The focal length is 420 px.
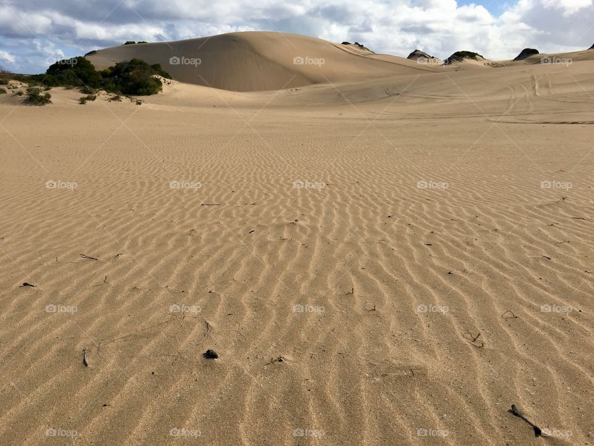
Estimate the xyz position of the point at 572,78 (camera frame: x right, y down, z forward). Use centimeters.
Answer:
(1904, -994, 2883)

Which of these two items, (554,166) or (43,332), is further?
(554,166)

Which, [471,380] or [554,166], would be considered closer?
[471,380]

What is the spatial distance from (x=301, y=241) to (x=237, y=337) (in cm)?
208

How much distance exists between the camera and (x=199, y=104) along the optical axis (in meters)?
31.5

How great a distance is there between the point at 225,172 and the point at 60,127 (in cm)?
1285

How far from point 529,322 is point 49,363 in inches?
142

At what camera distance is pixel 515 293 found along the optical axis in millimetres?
3754

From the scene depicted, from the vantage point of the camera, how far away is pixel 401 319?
3.42 metres

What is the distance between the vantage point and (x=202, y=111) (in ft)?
88.3

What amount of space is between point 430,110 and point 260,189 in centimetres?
2012

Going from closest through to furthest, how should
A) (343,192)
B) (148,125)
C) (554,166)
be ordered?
(343,192), (554,166), (148,125)

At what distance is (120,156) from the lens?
39.4 ft

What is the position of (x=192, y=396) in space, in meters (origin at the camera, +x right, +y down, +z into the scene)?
(-0.66, 1.09, 2.63)

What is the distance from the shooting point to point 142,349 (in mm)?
3064

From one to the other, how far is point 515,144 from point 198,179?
9.72m

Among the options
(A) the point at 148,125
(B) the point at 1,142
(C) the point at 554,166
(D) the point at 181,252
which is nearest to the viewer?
(D) the point at 181,252

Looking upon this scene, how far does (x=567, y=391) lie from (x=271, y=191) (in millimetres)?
5936

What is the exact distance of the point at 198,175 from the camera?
941 centimetres

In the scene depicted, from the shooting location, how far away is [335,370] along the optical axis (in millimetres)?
2820

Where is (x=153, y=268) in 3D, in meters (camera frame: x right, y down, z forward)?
(-1.51, 0.48, 4.41)

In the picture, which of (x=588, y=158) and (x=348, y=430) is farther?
(x=588, y=158)

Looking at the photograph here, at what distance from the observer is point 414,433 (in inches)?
92.3
